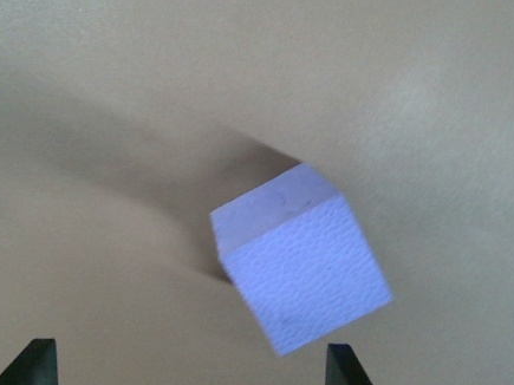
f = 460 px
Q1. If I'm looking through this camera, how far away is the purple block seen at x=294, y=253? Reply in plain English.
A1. It's roughly 0.201 meters from the lens.

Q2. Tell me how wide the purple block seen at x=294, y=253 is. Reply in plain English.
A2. That'd be about 0.060 meters.

